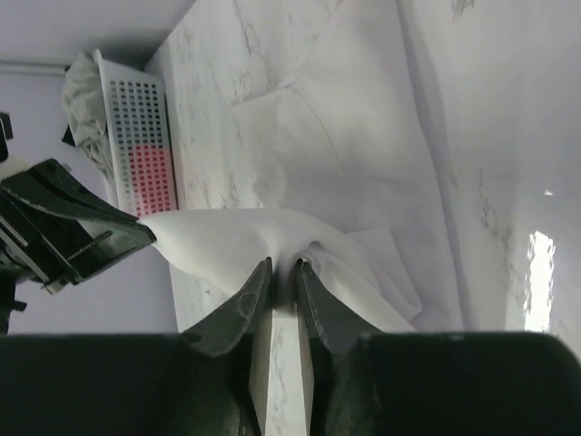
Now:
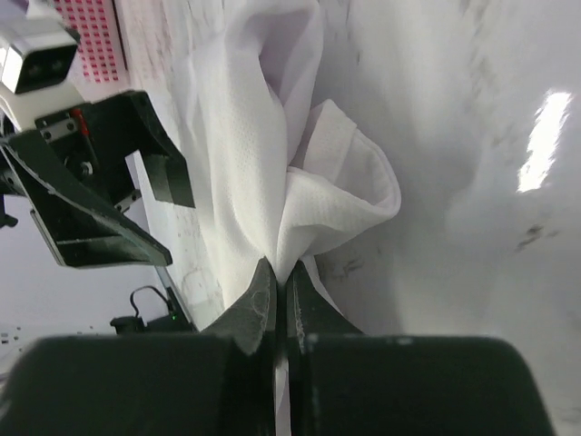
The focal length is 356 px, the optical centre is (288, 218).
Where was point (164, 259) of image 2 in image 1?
moved
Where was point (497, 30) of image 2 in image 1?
[514, 250]
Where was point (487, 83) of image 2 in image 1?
[514, 277]
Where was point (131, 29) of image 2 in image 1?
[190, 184]
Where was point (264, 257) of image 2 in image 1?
moved
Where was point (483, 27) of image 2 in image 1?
[506, 247]
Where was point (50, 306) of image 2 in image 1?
out of view
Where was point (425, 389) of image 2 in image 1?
on the gripper
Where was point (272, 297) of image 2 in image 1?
on the gripper
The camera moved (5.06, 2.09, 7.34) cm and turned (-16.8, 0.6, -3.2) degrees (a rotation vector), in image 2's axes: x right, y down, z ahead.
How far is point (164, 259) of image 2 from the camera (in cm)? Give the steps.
Match in image 1: it moved, so can't triangulate
Estimated depth: about 24.4 cm
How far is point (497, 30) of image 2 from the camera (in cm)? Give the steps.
Match in image 1: (514, 250)
Lens distortion: small
Without the rotation = (514, 250) rotated by (16.8, -0.6, 3.2) degrees = (512, 157)
Shift in y = 157 - 30 = 127 px
Pixels from centre = 157 - 218 = -61 px
Depth = (focal length * move down - pixels from centre * move ahead) / shift = (356 * 2.09 - (-61) * 7.34) / 127 = (744.04 - (-447.74)) / 127 = 1191.78 / 127 = 9.4 cm
